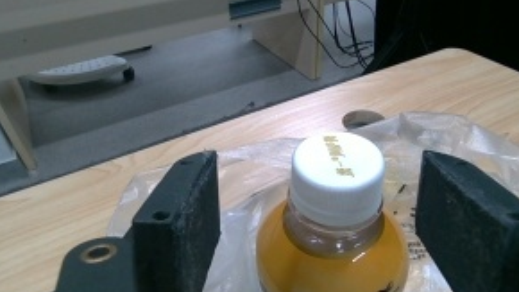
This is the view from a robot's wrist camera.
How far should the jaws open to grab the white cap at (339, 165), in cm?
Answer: 2.7 cm
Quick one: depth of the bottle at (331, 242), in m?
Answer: 0.127 m
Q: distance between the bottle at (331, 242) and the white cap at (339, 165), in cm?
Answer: 2.6 cm
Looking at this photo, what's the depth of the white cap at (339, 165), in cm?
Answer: 12.1 cm
